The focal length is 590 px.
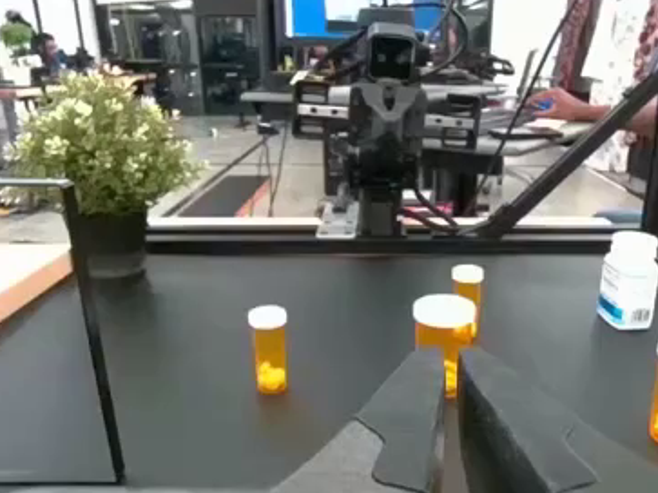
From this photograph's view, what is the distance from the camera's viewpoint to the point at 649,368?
0.45 m

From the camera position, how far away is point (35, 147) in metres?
0.61

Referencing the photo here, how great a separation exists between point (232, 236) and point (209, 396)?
0.38 metres

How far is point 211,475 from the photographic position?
0.36m

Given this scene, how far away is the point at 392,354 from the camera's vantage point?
1.619ft

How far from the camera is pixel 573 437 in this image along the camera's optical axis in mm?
66

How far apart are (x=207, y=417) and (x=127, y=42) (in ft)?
16.13

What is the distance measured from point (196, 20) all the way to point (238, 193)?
2.09 m

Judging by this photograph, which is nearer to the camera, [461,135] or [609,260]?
[609,260]

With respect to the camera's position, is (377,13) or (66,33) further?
(66,33)

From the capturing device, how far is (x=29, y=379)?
1.575ft

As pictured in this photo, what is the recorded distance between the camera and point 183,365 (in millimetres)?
492

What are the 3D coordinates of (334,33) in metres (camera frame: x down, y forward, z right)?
(-0.507, 1.433, 0.017)

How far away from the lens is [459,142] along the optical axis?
1.958 ft

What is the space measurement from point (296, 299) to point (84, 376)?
0.21 meters

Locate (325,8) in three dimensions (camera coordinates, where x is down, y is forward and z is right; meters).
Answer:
(-0.559, 1.413, -0.005)

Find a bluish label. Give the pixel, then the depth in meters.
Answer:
(629, 285), 0.505 meters

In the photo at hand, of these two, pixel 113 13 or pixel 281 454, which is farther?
pixel 113 13
